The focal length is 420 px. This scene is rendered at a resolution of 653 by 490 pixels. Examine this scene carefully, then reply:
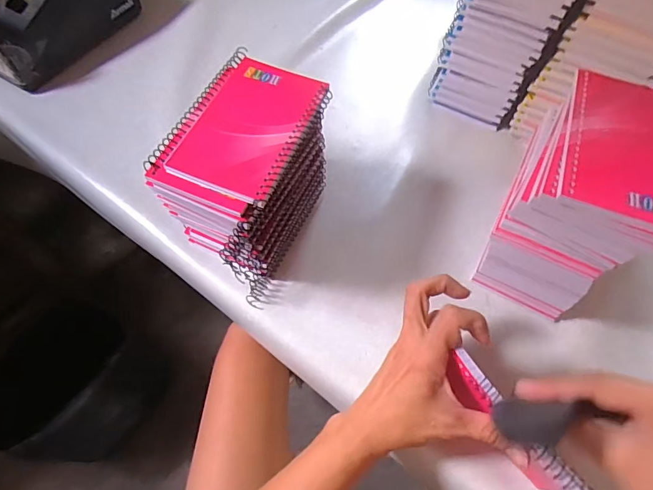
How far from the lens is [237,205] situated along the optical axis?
0.976ft

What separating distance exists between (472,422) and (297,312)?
0.167 m

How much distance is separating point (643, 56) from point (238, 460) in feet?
1.756

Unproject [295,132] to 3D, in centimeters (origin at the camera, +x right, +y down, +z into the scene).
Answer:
(-2.4, -8.7, 32.4)

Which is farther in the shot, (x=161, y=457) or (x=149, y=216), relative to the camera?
(x=161, y=457)

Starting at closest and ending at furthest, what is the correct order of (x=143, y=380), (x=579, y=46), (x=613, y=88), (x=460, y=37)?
(x=613, y=88), (x=579, y=46), (x=460, y=37), (x=143, y=380)

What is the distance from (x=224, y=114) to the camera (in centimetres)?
33.1

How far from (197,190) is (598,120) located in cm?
28.9

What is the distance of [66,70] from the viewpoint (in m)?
0.521

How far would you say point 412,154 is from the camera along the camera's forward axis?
0.478m

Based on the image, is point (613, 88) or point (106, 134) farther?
point (106, 134)

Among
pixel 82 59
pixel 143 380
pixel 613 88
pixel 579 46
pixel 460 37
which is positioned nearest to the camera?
pixel 613 88

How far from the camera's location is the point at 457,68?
47.2cm

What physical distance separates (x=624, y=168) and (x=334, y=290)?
0.239 metres

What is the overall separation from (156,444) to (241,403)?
0.685m

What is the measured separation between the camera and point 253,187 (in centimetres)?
29.8

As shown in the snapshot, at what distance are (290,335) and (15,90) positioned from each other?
45.0 cm

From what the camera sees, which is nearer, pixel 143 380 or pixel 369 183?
pixel 369 183

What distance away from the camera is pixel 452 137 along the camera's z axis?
0.495m

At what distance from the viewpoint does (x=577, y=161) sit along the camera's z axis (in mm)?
286

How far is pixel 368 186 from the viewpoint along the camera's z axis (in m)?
0.450

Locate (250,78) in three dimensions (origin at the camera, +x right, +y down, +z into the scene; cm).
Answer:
(-6.4, -13.9, 35.0)

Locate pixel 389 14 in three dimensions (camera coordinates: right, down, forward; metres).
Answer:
(0.089, -0.328, 0.605)
